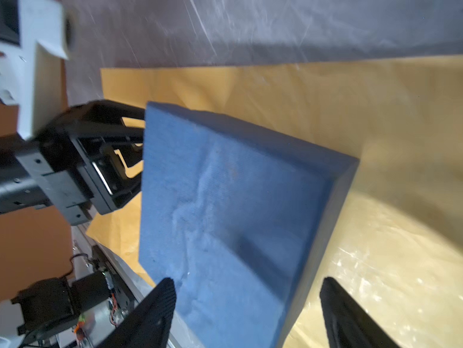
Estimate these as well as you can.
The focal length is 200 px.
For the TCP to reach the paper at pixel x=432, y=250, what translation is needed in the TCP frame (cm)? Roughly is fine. Right by 11 cm, up by 0 cm and forward by 2 cm.
